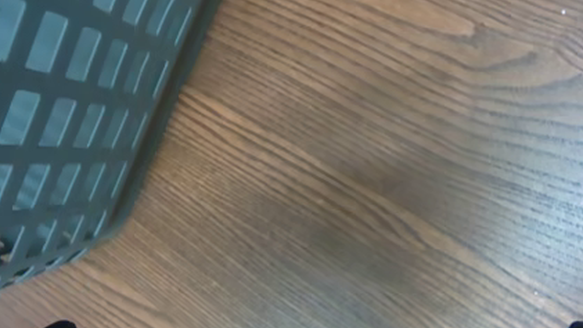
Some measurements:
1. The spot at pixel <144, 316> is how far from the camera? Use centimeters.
approx. 35.1 centimeters
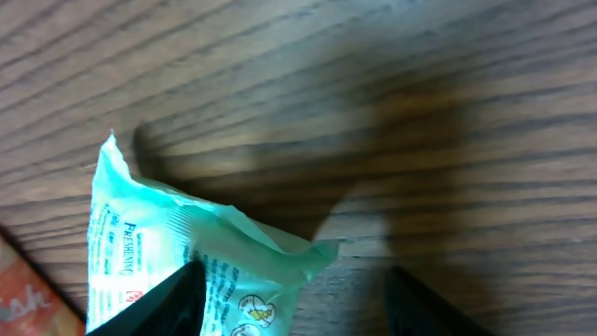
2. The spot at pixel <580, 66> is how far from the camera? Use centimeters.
approx. 8.1 centimeters
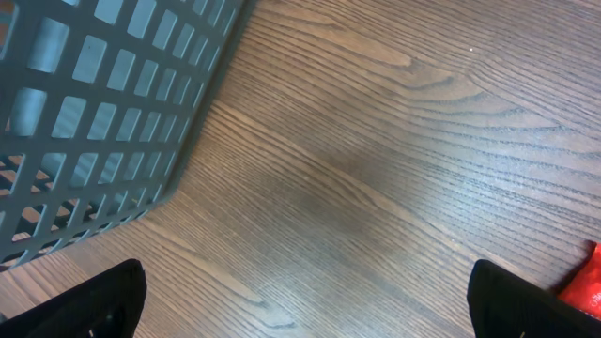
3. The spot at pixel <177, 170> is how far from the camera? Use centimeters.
approx. 33.6 centimeters
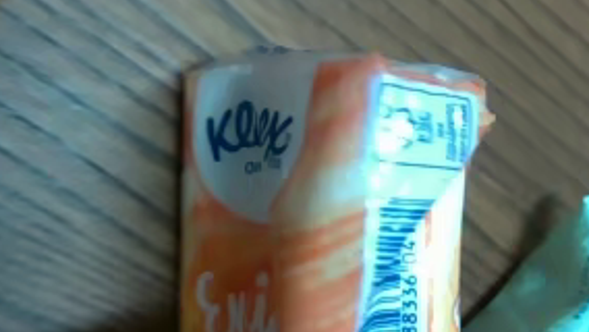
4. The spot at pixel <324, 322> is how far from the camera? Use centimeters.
approx. 8.6 centimeters
